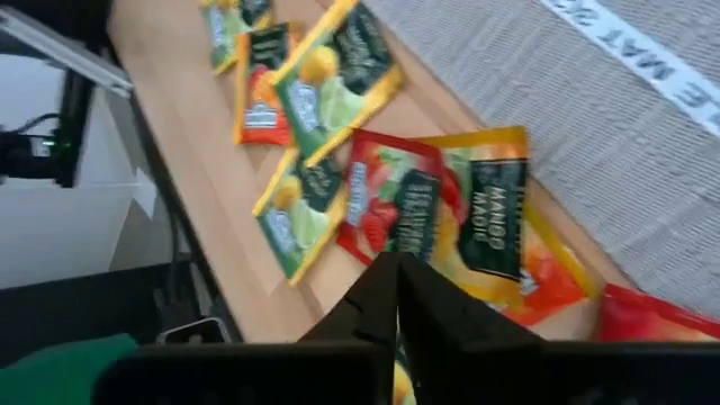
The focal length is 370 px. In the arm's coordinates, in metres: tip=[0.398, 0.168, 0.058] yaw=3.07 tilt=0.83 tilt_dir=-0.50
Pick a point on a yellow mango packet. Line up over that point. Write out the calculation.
Yellow mango packet: pixel (476, 249)
Going straight down, the gripper lands at: (483, 246)
Gap right in the image ≈ -0.003 m
Gap up in the image ≈ -0.001 m
Image right, in the arm's axes = (cos(yaw), sin(yaw)) = (cos(3.07), sin(3.07)) = (-0.997, 0.072)
Image up, in the arm's axes = (-sin(yaw), cos(yaw)) = (-0.072, -0.997)
Move = gap right × image right + gap up × image up = -0.003 × (-0.997, 0.072) + (-0.001) × (-0.072, -0.997) = (0.003, 0.001) m
Target = tip + move = (0.398, 0.168) + (0.003, 0.001) = (0.401, 0.169) m
Length of the move = √(0.003² + 0.001²) = 0.003 m
Lined up before moving (within 0.02 m)? 0.003 < 0.02, so yes
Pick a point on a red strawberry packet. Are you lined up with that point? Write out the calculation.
Red strawberry packet: pixel (396, 163)
Going straight down, the gripper lands at: (483, 246)
Gap right in the image ≈ -0.047 m
Gap up in the image ≈ 0.035 m
Image right, in the arm's axes = (cos(yaw), sin(yaw)) = (cos(3.07), sin(3.07)) = (-0.997, 0.072)
Image up, in the arm's axes = (-sin(yaw), cos(yaw)) = (-0.072, -0.997)
Move = gap right × image right + gap up × image up = -0.047 × (-0.997, 0.072) + 0.035 × (-0.072, -0.997) = (0.044, -0.038) m
Target = tip + move = (0.398, 0.168) + (0.044, -0.038) = (0.442, 0.130) m
Length of the move = √(0.044² + (-0.038)²) = 0.058 m
Lined up (within 0.02 m)? 0.058 ≥ 0.02, so no
